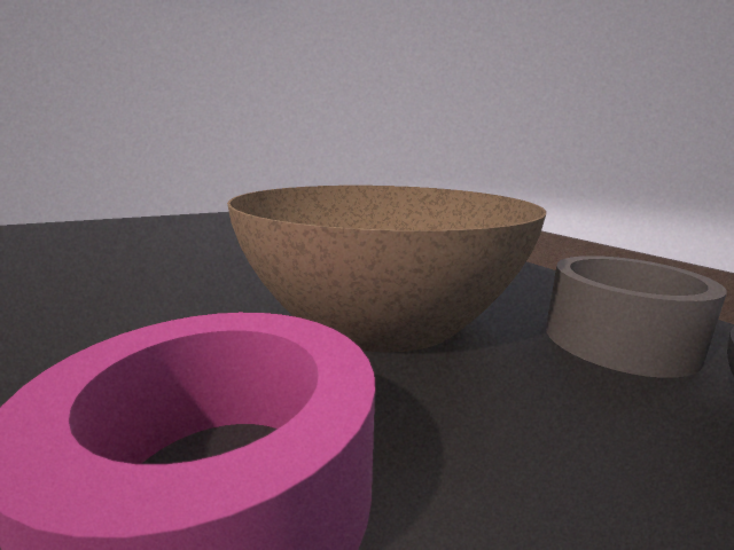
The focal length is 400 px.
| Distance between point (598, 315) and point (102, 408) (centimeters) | 25.3 centimeters |
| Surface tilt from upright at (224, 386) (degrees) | 0° |
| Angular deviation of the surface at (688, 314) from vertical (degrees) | 0° |
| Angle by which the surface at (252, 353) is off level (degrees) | 90° |
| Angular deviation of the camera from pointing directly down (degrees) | 72° |
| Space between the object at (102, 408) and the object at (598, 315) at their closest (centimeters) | 16.1 centimeters |
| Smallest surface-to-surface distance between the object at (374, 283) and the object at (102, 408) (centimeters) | 2.7 centimeters |
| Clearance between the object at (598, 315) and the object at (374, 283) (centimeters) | 2.4 centimeters |
